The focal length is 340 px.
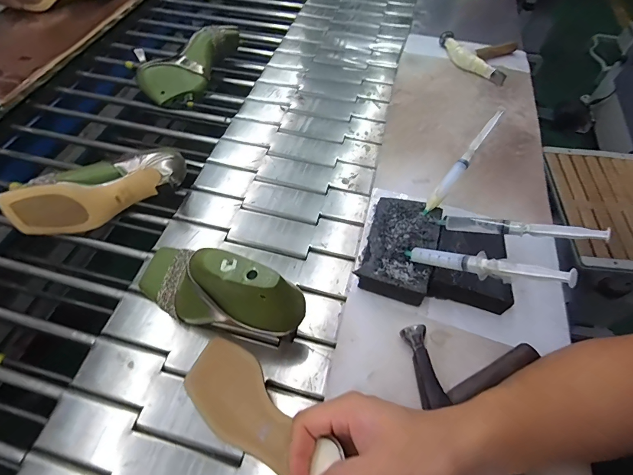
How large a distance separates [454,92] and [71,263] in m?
0.862

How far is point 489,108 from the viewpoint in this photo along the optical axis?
60.7 cm

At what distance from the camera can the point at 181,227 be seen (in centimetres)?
53.0

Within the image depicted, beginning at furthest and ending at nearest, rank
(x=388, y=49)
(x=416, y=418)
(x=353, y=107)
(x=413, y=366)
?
(x=388, y=49) → (x=353, y=107) → (x=413, y=366) → (x=416, y=418)

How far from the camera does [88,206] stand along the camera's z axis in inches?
19.39

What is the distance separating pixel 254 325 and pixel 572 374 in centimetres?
29.9

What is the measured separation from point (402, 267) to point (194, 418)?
0.290 meters

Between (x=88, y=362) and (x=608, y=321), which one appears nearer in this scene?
(x=88, y=362)

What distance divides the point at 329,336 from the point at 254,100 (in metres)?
0.510

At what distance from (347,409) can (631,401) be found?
25.4 cm

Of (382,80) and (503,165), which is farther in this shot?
(382,80)

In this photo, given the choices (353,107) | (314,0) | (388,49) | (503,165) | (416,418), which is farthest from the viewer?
(314,0)

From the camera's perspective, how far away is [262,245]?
510 millimetres

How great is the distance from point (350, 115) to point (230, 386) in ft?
1.725

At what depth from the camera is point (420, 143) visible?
55.3 centimetres

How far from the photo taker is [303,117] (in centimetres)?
67.9

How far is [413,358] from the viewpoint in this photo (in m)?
0.360

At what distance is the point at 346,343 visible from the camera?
383 millimetres

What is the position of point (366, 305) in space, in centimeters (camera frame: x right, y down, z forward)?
(5.8, 7.9, 40.0)

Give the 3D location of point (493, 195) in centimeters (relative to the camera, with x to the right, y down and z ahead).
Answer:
(25.4, -6.0, 49.5)

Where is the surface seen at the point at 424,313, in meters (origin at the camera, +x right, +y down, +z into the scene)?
(0.126, 0.088, 0.400)

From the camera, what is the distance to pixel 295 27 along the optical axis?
89.9 cm
